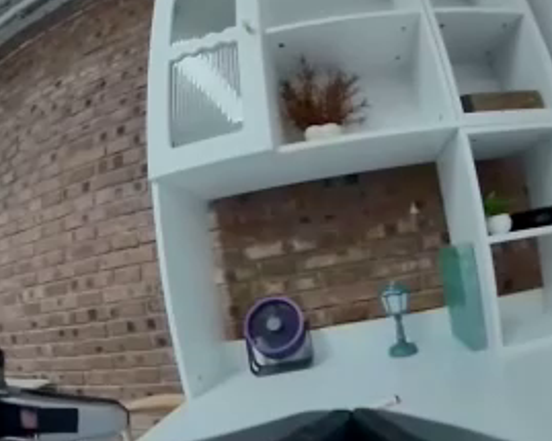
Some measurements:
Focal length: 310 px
In this picture, how far from the camera is the surface at (405, 46)? -> 29.9 in
Compared with the surface at (499, 119), is the surface at (353, 115) closer to the camera? -> no
Depth to the surface at (456, 341), please. -> 25.6 in
Quick one: the surface at (493, 294) nearer the lens than the surface at (161, 185)? -> yes
Checking: how far is the surface at (368, 115) from my camera right now? -> 33.5 in
